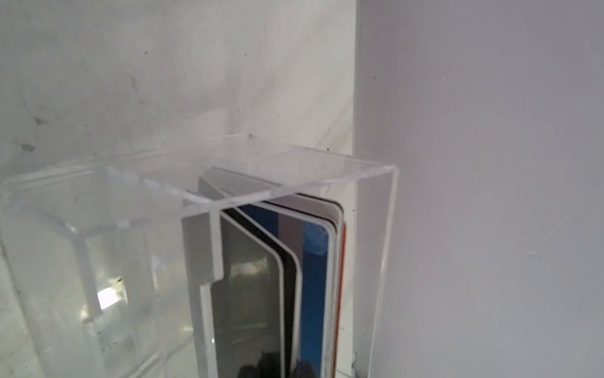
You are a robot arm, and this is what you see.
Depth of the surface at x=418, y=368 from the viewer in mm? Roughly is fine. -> about 401 mm
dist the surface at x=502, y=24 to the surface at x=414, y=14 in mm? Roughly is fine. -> about 60 mm
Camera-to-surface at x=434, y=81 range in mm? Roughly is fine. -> about 276 mm
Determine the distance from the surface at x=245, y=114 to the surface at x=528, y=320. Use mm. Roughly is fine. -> about 291 mm
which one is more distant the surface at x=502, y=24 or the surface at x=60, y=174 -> the surface at x=502, y=24
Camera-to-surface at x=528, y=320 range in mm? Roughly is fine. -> about 302 mm
